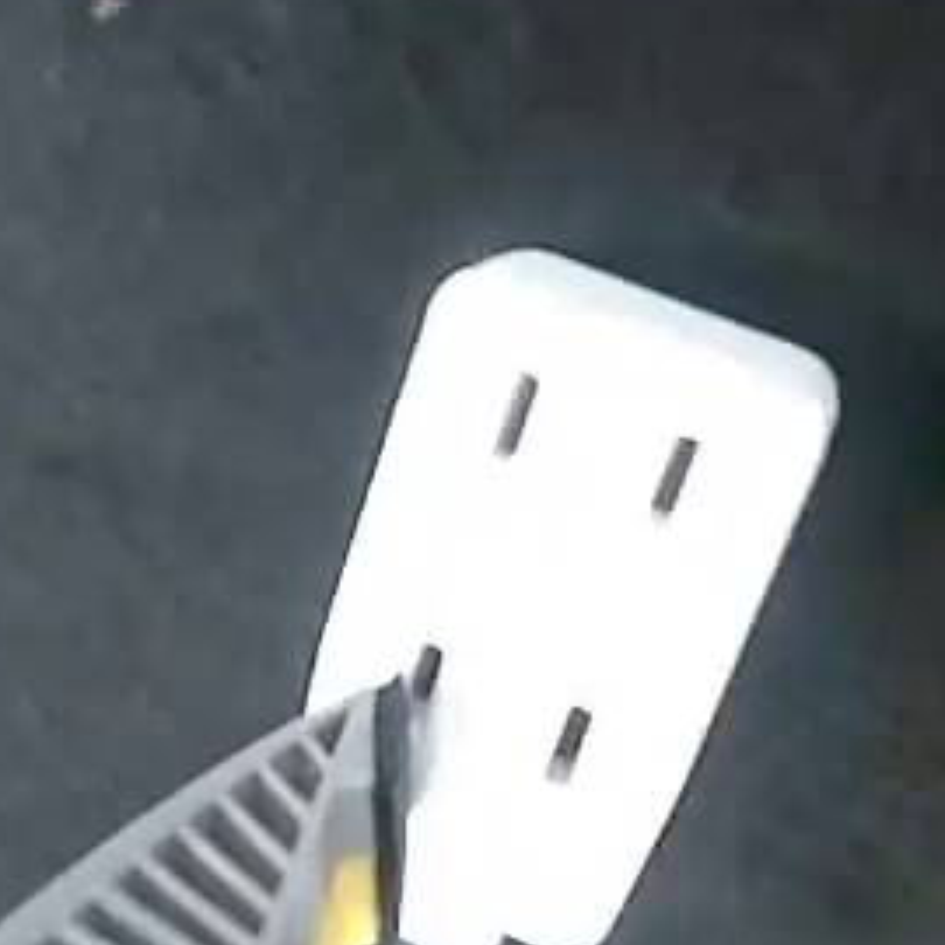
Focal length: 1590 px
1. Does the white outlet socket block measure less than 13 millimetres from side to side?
no
